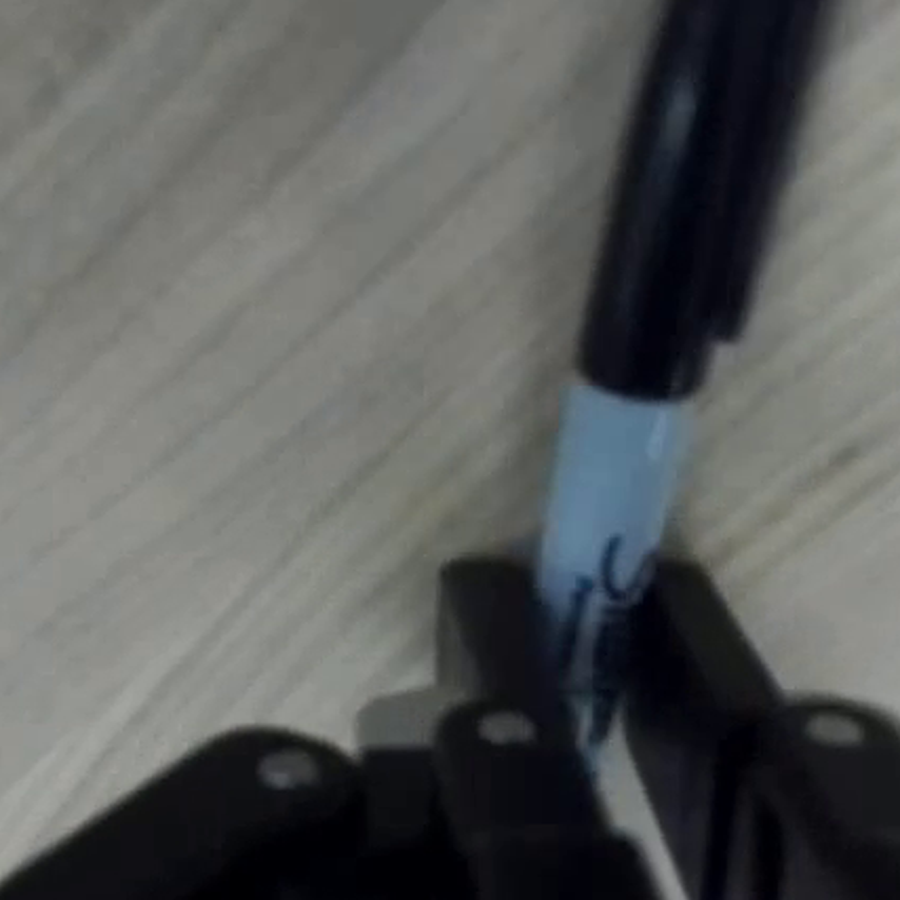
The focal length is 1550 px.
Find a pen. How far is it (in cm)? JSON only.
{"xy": [742, 11], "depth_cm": 13.1}
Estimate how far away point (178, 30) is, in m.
0.141
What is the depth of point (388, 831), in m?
0.122
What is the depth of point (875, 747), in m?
0.127
